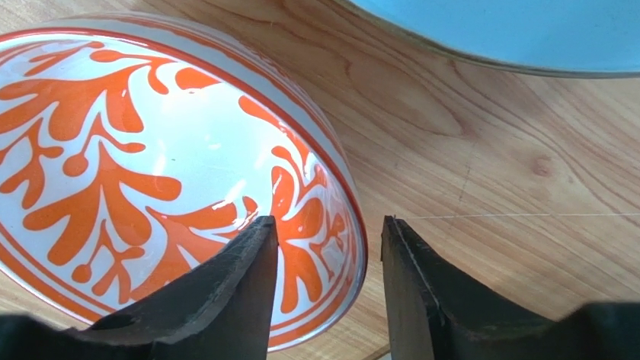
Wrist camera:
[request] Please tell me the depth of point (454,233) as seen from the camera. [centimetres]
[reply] 19.4 cm.
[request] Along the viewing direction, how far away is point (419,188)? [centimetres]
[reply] 18.1 cm.
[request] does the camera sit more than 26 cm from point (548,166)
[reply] No.
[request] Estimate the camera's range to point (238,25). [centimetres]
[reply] 15.0 cm.
